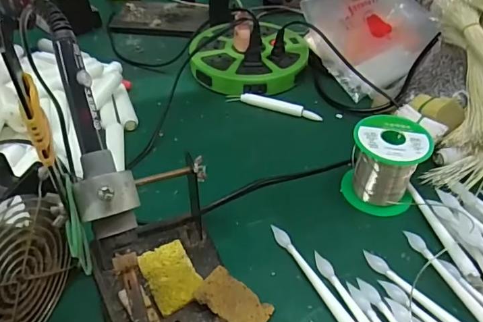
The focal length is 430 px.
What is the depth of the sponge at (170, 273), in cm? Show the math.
Opposite edges: (154, 248), (184, 306)
Physical size ≈ 5.2 cm
Size in the image = sqrt((184 - 154)^2 + (306 - 248)^2) = 65 px
Distance = focal length * physical size / size in the image = 430 * 5.2 / 65 = 34.4 cm
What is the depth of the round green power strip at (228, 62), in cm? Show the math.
Opposite edges: (190, 59), (308, 58)
Physical size ≈ 16.1 cm
Size in the image = sqrt((308 - 190)^2 + (59 - 58)^2) = 118 px
Distance = focal length * physical size / size in the image = 430 * 16.1 / 118 = 58.7 cm
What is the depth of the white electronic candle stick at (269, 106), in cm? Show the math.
Opposite edges: (226, 97), (322, 118)
Physical size ≈ 12.2 cm
Size in the image = sqrt((322 - 226)^2 + (118 - 97)^2) = 98 px
Distance = focal length * physical size / size in the image = 430 * 12.2 / 98 = 53.5 cm
